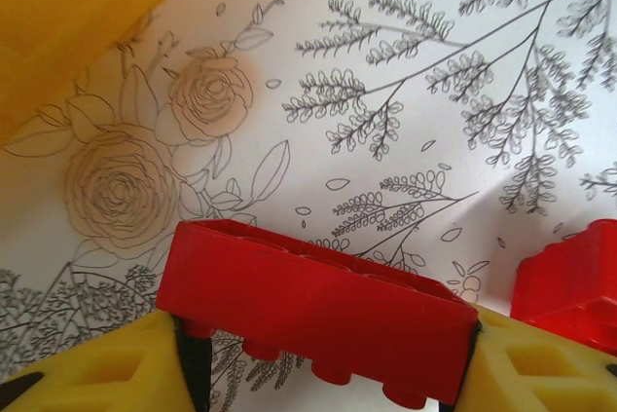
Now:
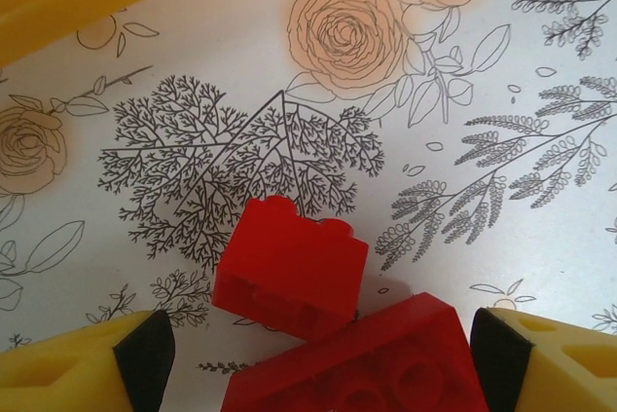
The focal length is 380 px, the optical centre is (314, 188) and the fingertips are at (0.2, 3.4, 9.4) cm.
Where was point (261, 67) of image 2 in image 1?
[46, 243]
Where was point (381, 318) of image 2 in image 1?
out of view
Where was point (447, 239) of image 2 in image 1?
[253, 386]
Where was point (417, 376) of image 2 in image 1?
out of view
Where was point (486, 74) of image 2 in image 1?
[268, 202]
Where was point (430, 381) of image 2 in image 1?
out of view
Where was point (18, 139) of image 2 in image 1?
out of view
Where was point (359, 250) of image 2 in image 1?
out of view
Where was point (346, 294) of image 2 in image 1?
out of view
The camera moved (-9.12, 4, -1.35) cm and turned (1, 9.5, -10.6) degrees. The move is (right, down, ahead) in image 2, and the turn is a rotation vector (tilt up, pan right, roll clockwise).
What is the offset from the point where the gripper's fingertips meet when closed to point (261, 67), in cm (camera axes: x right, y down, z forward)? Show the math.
Same point in image 1: (46, 243)
Lens distortion: small
Without the rotation = (46, 243) rotated by (-1, -9.5, 10.6) degrees = (-70, 194)
Disparity in x = -70 − 261 = -331 px
Pixels from centre = -70 − 314 = -384 px
Depth = (focal length × move right − pixels from centre × move ahead) ÷ disparity = (380 × (-9.12) − (-384) × (-1.35)) ÷ (-331) = (-3465.6 − 518.4) ÷ (-331) = -3984 ÷ (-331) = 12.0 cm
Right of the camera = (x − centre x) × depth ÷ focal length = (261 − 314) × 12.0 ÷ 380 = -1.7 cm
Down from the camera = (y − centre y) × depth ÷ focal length = (67 − 188) × 12.0 ÷ 380 = -3.8 cm
Offset = (right, down, depth) − fingertips = (-1.7, -3.8, 12.0) − (0.2, 3.4, 9.4) = (-1.9, -7.2, 2.6) cm
Would the fingertips close on that exact spot? no
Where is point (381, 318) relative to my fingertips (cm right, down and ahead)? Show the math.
Same point in image 1: out of view, so can't triangulate
Depth by eye ≈ 11.2 cm
Right of the camera = (x − centre x) × depth ÷ focal length = (381 − 314) × 11.2 ÷ 380 = 2.0 cm
Down from the camera = (y − centre y) × depth ÷ focal length = (318 − 188) × 11.2 ÷ 380 = 3.8 cm
Offset = (right, down, depth) − fingertips = (2.0, 3.8, 11.2) − (0.2, 3.4, 9.4) = (1.8, 0.4, 1.8) cm
Would the fingertips close on that exact spot? maybe
